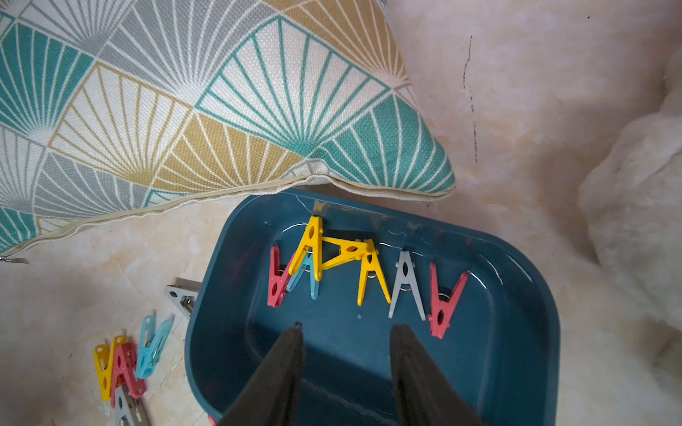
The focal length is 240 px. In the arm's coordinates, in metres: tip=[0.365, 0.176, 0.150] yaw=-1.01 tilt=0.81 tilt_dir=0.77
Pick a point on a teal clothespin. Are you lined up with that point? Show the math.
Teal clothespin: pixel (309, 256)
Spot straight below the gripper: (375, 318)
Gap right in the image: about -0.064 m
Gap up in the image: about 0.053 m
Image right, in the arm's axes = (cos(yaw), sin(yaw)) = (cos(-1.01), sin(-1.01)) = (0.532, -0.847)
Image up, in the arm's axes = (-sin(yaw), cos(yaw)) = (0.847, 0.532)
Move = gap right * image right + gap up * image up = -0.064 * (0.532, -0.847) + 0.053 * (0.847, 0.532) = (0.011, 0.082) m
Target = tip + move = (0.365, 0.176) + (0.011, 0.082) = (0.376, 0.258) m
Distance to move = sqrt(0.011^2 + 0.082^2) = 0.083 m
Lined up (within 0.02 m)? 0.083 >= 0.02, so no
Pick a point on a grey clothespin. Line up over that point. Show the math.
Grey clothespin: pixel (406, 267)
Spot straight below the gripper: (375, 318)
Gap right in the image: about 0.030 m
Gap up in the image: about 0.042 m
Image right, in the arm's axes = (cos(yaw), sin(yaw)) = (cos(-1.01), sin(-1.01)) = (0.532, -0.847)
Image up, in the arm's axes = (-sin(yaw), cos(yaw)) = (0.847, 0.532)
Move = gap right * image right + gap up * image up = 0.030 * (0.532, -0.847) + 0.042 * (0.847, 0.532) = (0.052, -0.003) m
Target = tip + move = (0.365, 0.176) + (0.052, -0.003) = (0.417, 0.173) m
Distance to move = sqrt(0.052^2 + (-0.003)^2) = 0.052 m
Lined up already (within 0.02 m)? 0.052 >= 0.02, so no
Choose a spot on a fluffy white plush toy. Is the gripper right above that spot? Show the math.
Fluffy white plush toy: pixel (619, 222)
Spot straight below the gripper: (375, 318)
Gap right in the image: about 0.149 m
Gap up in the image: about 0.057 m
Image right, in the arm's axes = (cos(yaw), sin(yaw)) = (cos(-1.01), sin(-1.01)) = (0.532, -0.847)
Image up, in the arm's axes = (-sin(yaw), cos(yaw)) = (0.847, 0.532)
Move = gap right * image right + gap up * image up = 0.149 * (0.532, -0.847) + 0.057 * (0.847, 0.532) = (0.128, -0.096) m
Target = tip + move = (0.365, 0.176) + (0.128, -0.096) = (0.493, 0.080) m
Distance to move = sqrt(0.128^2 + (-0.096)^2) = 0.160 m
Lined up (within 0.02 m)? 0.160 >= 0.02, so no
